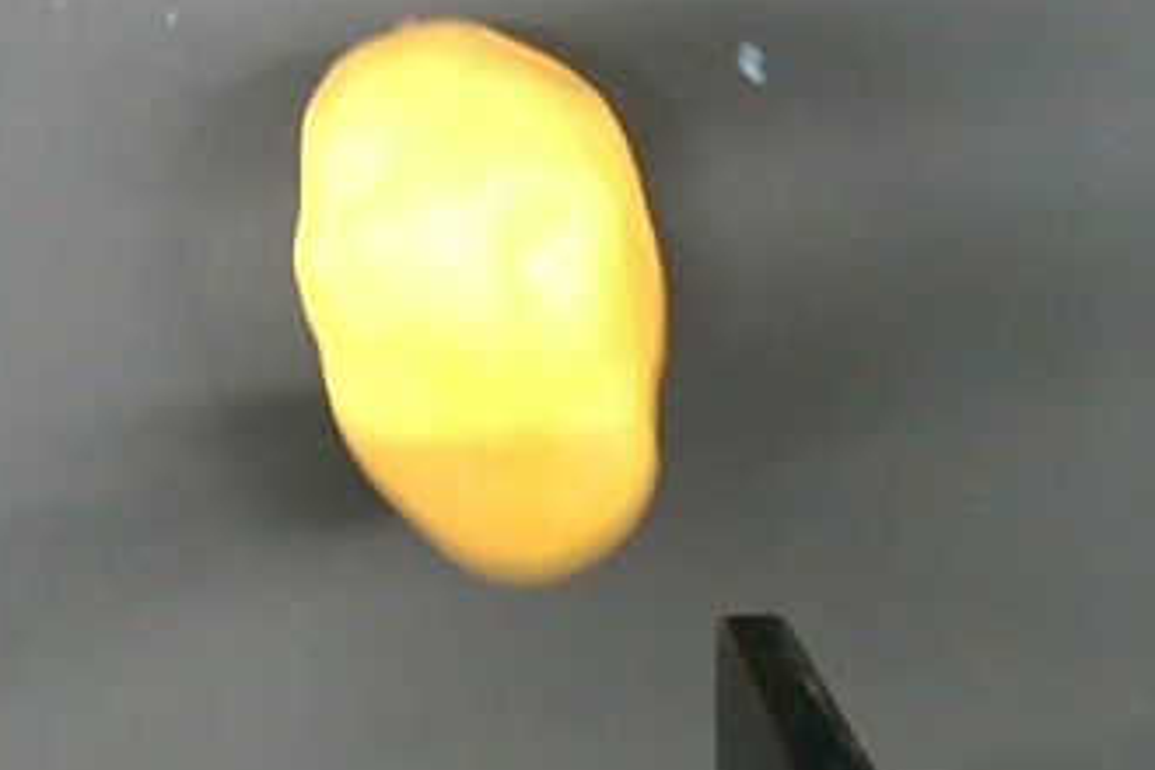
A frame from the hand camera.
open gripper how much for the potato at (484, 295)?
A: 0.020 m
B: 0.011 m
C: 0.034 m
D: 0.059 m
D
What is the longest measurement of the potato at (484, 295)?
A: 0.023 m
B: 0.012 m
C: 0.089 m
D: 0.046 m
C
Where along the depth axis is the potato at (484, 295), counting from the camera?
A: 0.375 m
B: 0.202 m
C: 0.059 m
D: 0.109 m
B
